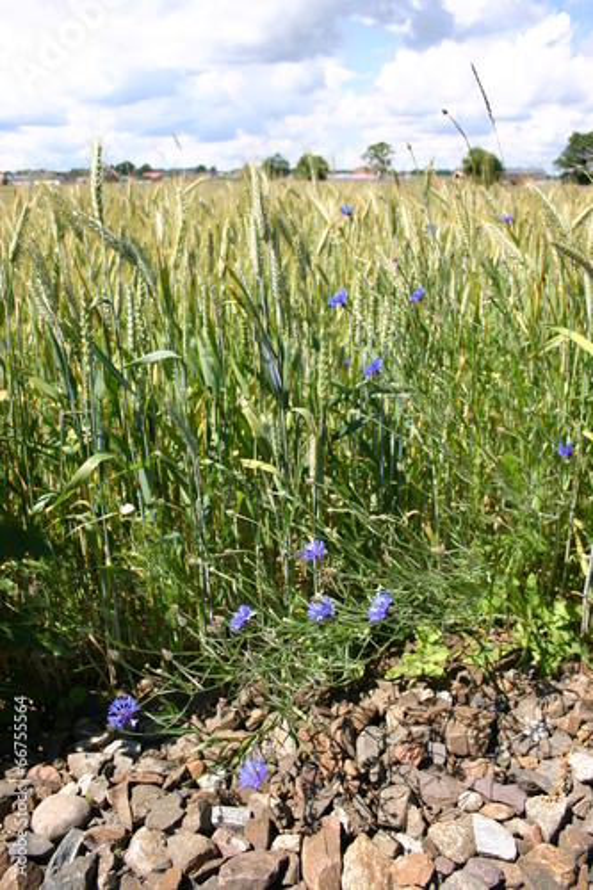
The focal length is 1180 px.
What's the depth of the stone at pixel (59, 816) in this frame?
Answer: 1.21 meters
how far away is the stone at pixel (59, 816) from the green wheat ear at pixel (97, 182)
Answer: 0.66 meters
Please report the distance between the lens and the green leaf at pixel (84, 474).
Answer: 1.24 meters
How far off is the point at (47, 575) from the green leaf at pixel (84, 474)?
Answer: 0.16 meters
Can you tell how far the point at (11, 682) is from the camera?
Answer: 1.32 meters
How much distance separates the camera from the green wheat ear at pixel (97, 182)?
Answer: 1.26 meters
